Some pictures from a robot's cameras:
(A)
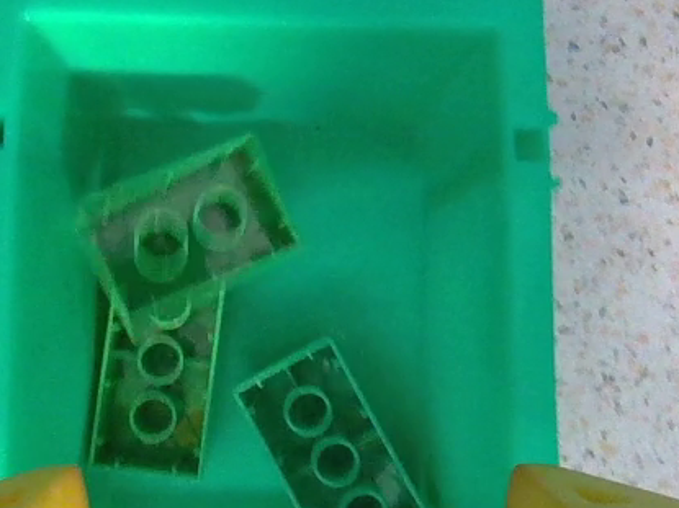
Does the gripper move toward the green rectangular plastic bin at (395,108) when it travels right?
yes

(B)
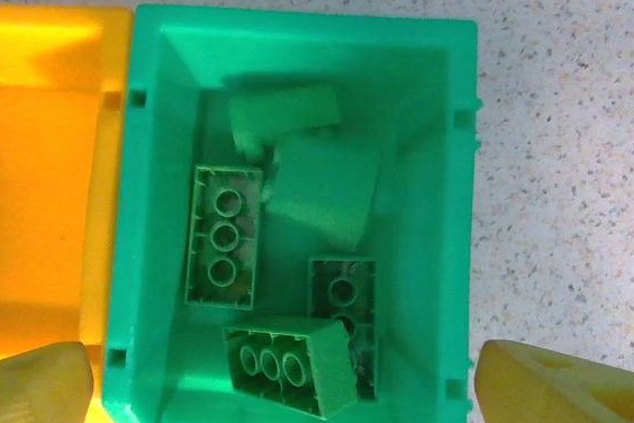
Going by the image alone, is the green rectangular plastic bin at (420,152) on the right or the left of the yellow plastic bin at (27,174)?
right

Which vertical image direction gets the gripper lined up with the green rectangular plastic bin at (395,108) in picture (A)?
up

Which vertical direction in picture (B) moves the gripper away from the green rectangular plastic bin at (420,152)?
down

